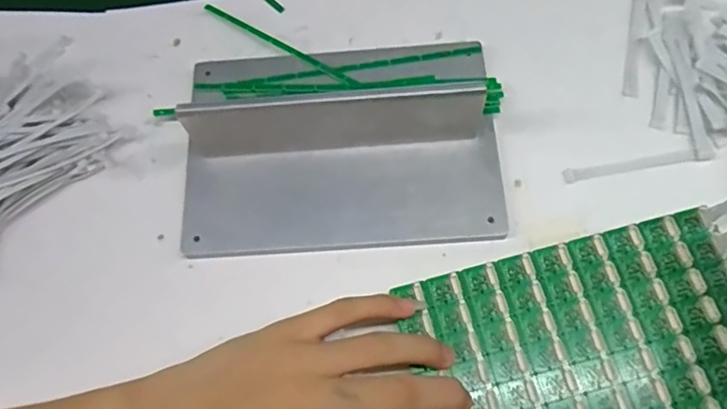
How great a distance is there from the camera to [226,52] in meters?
0.391

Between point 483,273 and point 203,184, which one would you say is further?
point 203,184

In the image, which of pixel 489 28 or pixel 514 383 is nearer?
pixel 514 383

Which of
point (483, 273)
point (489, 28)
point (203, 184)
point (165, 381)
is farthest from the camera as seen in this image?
point (489, 28)

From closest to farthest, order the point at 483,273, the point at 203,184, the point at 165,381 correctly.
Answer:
the point at 165,381 → the point at 483,273 → the point at 203,184

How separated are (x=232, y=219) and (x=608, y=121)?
253 millimetres

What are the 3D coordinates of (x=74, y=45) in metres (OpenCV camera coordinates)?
(-0.208, -0.115, 0.400)

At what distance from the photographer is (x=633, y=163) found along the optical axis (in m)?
0.354

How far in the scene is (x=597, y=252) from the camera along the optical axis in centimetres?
31.6

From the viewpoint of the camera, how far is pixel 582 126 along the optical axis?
0.368 meters

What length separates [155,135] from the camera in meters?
0.373

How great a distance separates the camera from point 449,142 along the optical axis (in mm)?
351

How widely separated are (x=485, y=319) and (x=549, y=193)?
9.7 centimetres

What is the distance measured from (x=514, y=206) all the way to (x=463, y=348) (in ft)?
0.320

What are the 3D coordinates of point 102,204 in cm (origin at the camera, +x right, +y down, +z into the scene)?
(-17.0, 0.0, 36.2)

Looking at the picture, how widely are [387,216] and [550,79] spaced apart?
15.2 centimetres

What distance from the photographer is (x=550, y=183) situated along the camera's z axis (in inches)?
13.93

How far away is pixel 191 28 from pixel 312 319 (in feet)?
0.785

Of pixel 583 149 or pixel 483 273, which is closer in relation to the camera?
pixel 483 273

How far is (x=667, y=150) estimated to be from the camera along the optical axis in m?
0.354

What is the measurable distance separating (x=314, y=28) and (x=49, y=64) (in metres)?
0.185

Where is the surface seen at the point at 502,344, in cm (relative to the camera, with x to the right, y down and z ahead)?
(7.6, 7.6, 30.3)

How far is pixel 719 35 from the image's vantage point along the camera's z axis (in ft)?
1.243
